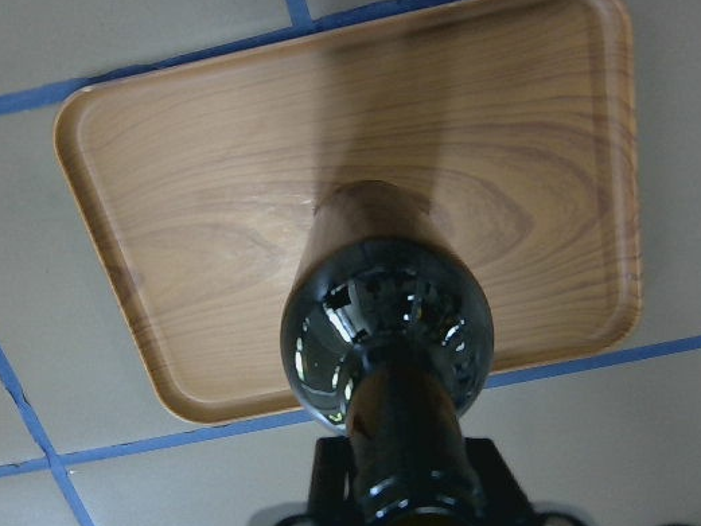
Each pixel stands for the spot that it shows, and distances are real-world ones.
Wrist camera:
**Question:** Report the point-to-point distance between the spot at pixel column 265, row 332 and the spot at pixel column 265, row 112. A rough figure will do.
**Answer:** 5 inches

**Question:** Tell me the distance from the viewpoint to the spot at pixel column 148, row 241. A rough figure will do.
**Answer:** 15 inches

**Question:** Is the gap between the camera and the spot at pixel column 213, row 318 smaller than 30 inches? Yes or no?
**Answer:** Yes

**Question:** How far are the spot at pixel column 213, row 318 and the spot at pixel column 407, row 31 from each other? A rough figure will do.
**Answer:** 8 inches

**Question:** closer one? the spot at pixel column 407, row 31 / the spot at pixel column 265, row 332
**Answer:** The spot at pixel column 407, row 31

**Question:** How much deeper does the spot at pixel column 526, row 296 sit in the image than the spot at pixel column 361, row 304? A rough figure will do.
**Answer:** 8 inches

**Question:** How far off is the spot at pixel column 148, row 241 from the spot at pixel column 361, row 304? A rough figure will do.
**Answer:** 9 inches

